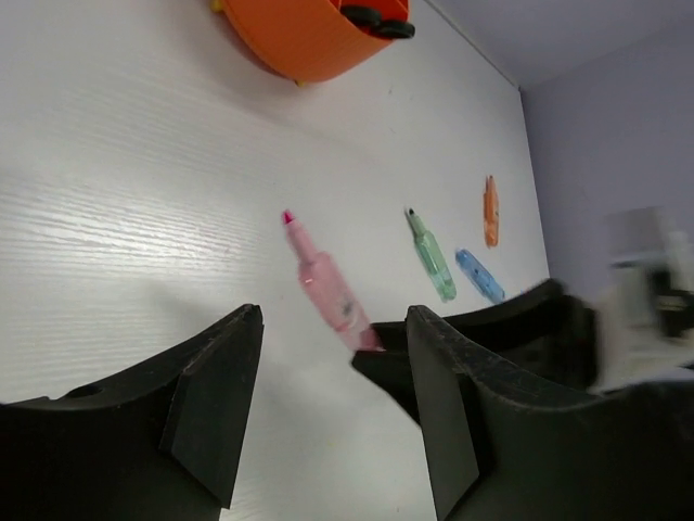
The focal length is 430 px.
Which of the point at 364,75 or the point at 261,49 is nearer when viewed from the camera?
the point at 261,49

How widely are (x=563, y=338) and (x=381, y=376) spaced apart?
102mm

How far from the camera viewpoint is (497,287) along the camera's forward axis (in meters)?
0.577

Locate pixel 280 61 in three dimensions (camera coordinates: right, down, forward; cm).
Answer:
(-5.4, -15.8, 32.5)

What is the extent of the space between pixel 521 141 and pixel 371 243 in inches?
21.31

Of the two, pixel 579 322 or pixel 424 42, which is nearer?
pixel 579 322

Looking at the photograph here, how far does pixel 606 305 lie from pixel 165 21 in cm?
32.3

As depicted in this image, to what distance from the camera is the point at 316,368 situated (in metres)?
0.335

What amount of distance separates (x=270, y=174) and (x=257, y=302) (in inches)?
4.03

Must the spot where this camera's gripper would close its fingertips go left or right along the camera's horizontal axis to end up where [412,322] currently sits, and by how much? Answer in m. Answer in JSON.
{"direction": "right", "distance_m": 0.027}

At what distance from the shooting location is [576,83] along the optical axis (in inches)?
33.09

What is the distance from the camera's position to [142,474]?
0.218ft

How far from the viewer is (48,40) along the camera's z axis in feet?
0.762

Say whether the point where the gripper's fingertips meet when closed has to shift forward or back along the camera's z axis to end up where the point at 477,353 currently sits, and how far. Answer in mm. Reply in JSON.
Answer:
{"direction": "back", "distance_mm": 52}

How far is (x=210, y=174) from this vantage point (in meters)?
0.294

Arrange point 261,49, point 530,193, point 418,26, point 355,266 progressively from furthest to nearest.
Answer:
point 530,193 → point 418,26 → point 355,266 → point 261,49

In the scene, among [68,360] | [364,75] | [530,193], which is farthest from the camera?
[530,193]

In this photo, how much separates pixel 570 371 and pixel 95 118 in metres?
0.287

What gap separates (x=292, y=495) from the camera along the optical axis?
29.8 centimetres

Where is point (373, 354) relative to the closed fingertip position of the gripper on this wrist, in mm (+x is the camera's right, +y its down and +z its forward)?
(20, 36, 102)

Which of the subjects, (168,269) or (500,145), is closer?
(168,269)

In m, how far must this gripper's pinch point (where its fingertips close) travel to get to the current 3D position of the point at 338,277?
0.097

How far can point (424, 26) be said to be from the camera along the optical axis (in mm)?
584

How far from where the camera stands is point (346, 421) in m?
0.348

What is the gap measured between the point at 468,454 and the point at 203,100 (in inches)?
11.72

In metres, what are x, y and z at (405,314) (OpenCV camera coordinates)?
(0.056, 0.049, 0.433)

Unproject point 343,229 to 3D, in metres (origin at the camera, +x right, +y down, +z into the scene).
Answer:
(-0.006, -0.033, 0.386)
